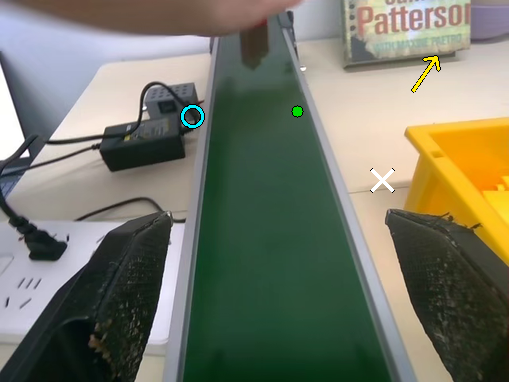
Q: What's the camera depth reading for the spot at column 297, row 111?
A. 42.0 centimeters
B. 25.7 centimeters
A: B.
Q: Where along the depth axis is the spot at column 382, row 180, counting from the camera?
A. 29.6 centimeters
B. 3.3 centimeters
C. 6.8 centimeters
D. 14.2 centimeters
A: A.
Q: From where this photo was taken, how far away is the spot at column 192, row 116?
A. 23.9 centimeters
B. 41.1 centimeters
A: B.
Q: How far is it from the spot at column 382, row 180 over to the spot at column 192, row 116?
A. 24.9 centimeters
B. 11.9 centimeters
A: A.
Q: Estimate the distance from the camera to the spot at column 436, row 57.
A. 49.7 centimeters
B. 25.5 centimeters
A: A.
